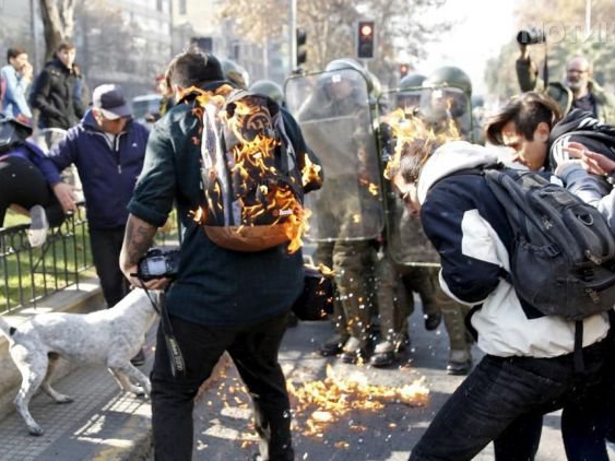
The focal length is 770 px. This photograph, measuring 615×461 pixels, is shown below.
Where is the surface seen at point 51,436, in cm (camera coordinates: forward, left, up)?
(414, 138, -111)

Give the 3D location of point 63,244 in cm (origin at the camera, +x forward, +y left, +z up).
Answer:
(560, 177, -10)

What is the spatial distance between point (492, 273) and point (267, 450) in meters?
1.68

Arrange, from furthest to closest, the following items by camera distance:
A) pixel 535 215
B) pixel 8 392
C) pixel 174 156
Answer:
pixel 8 392, pixel 174 156, pixel 535 215

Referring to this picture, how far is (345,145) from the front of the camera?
574 cm

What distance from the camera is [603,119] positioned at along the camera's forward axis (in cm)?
797

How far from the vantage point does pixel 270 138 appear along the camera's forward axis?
3165 millimetres

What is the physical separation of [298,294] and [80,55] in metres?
45.6

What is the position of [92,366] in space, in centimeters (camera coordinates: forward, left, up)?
(504, 141, -89)

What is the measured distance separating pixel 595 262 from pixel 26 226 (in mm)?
3682

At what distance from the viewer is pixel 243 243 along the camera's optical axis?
3.10 meters

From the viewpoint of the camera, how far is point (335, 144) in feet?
18.9

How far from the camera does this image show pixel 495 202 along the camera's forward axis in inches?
103

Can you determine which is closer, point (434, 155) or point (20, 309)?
point (434, 155)

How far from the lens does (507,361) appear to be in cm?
269

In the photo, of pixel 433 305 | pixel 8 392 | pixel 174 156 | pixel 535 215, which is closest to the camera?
pixel 535 215

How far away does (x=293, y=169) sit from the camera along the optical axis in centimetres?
330

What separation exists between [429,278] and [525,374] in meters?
3.53

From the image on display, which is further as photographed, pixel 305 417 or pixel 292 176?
pixel 305 417

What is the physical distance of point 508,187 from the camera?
260cm

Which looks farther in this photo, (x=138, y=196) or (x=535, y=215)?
(x=138, y=196)

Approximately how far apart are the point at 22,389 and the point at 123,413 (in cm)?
63

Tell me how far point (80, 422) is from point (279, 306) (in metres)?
1.73
